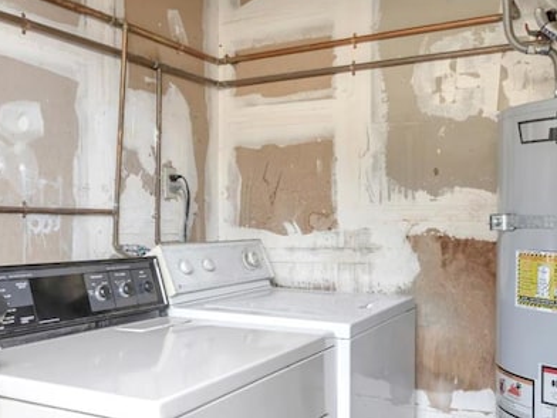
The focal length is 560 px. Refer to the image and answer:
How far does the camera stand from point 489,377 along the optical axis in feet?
6.11

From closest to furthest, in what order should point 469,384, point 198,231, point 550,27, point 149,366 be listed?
point 149,366
point 550,27
point 469,384
point 198,231

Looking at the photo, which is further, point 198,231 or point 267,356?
point 198,231

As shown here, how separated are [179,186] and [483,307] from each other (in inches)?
45.7

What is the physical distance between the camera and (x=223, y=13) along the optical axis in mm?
2380

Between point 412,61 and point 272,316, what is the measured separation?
1.08 m

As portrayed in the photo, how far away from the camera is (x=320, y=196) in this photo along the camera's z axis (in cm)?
216

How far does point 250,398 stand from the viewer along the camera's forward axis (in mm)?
1039

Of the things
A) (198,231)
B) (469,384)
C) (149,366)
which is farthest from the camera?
(198,231)

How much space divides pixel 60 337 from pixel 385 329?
0.90m

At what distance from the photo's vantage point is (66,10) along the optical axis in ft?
5.45

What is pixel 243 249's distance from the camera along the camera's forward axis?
2085 mm

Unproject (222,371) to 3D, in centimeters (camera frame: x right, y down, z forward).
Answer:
(-10, 30, 100)

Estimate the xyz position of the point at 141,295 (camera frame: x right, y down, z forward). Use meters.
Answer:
(-0.40, 0.25, 1.61)

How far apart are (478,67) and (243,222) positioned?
1046 millimetres

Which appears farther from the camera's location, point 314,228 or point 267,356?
point 314,228

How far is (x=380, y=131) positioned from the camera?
2055mm

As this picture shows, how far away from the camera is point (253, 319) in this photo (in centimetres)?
148

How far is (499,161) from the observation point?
1.62 m

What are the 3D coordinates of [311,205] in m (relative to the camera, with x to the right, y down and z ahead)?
(0.13, -0.01, 2.18)

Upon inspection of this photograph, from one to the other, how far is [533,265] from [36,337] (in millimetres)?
1233

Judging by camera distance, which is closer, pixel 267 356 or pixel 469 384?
pixel 267 356

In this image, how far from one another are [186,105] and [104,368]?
54.2 inches
